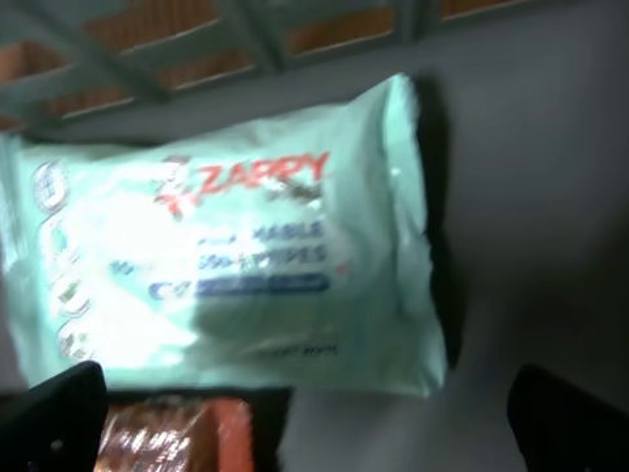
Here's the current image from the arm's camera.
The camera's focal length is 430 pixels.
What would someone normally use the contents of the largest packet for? Wiping things clean
depth from camera for the surface at 212,294
Tell me briefly. 110 millimeters from the camera.
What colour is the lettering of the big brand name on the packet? Red
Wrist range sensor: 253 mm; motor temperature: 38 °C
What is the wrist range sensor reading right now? The wrist range sensor reads 253 mm.
How far away from the viewer does the pale green wipes packet seen at 215,243 sit? Answer in a sentence. It's roughly 109 millimeters from the lens.
Camera-to-orange shiny packet seen at 177,439 range? Tell me briefly. Somewhere near 112 millimeters.
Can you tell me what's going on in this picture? A pale green Zappy wipes packet lies on a dark grey surface beside a greenish slatted object, with a shiny orange-brown wrapper at the bottom and dark gripper tips at the lower edges.
Estimate the distance that separates the pale green wipes packet seen at 215,243 and the orange shiny packet seen at 177,439. Tell me briefly. 54 millimeters or so.
